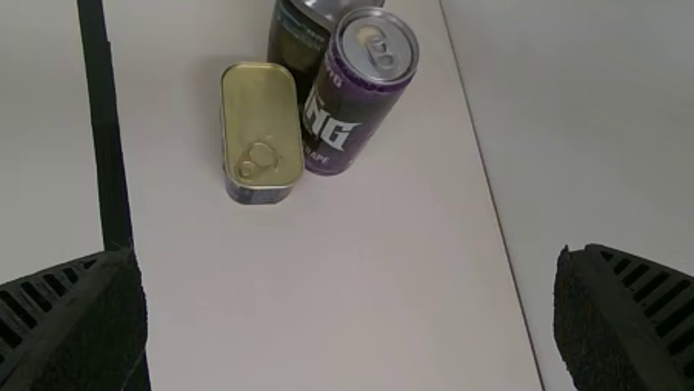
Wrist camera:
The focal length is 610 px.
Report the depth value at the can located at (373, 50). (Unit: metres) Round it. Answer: Around 0.37 metres.
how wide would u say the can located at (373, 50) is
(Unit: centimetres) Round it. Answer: Around 5 centimetres.
